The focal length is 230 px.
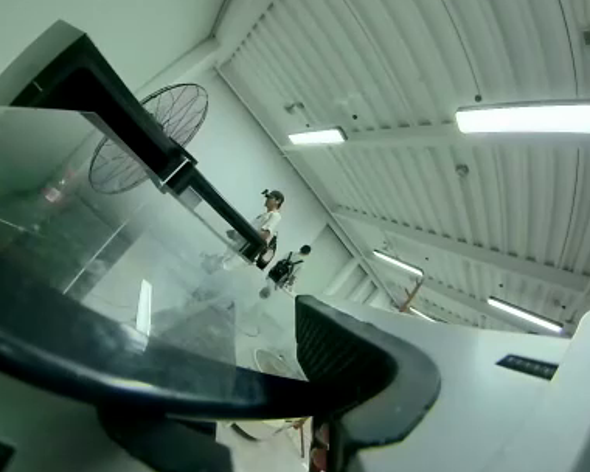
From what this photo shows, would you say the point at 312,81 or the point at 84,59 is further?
the point at 312,81

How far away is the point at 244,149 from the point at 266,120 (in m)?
0.651

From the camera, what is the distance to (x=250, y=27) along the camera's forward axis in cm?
203.4

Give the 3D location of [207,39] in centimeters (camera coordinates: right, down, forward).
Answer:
(-105.3, -242.4, 213.0)

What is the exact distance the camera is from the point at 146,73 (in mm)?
1771

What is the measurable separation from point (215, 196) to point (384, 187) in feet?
10.339

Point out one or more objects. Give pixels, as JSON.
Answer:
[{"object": "shelf", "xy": [45, 202]}]

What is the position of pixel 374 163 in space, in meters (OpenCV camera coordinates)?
(1.080, -0.925, 2.966)

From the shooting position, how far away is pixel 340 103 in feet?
7.943

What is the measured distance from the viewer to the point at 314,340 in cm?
8.3

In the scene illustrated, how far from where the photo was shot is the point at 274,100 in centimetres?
319.5

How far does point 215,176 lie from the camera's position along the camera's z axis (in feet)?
11.865

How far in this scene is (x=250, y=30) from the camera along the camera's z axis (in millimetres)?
2115

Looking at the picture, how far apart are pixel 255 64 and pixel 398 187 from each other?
263.3cm

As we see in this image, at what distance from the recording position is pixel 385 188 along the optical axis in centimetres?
327.5

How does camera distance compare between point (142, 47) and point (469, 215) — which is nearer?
point (142, 47)

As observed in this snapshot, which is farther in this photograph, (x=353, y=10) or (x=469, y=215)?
(x=469, y=215)

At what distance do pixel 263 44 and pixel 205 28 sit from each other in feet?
2.472
